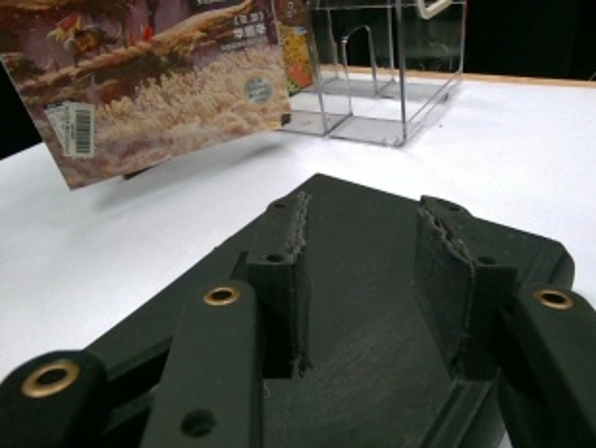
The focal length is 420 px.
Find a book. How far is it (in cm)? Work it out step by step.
Location: (143, 64)
Edges: (16, 86), (286, 86)
Span in the image = 286 − 16 = 270 px
Physical span ≈ 20.3 cm
Distance = focal length × physical span ÷ span in the image = 420 × 20.3 ÷ 270 = 31.6 cm
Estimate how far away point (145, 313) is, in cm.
18.9
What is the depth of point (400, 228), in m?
0.209
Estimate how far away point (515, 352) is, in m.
0.069
